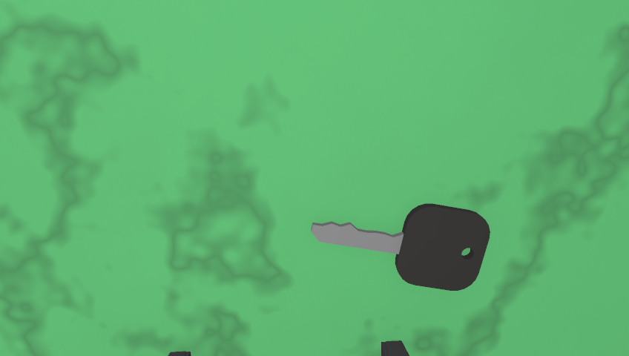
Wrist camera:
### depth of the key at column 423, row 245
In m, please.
Close to 0.15 m.

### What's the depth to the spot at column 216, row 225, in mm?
It's 145 mm away.

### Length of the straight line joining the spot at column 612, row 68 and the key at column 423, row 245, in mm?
Just about 76 mm.

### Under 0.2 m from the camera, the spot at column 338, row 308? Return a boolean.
True

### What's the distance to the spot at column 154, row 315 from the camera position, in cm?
Close to 15 cm.

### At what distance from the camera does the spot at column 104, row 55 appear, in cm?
The depth is 13 cm.

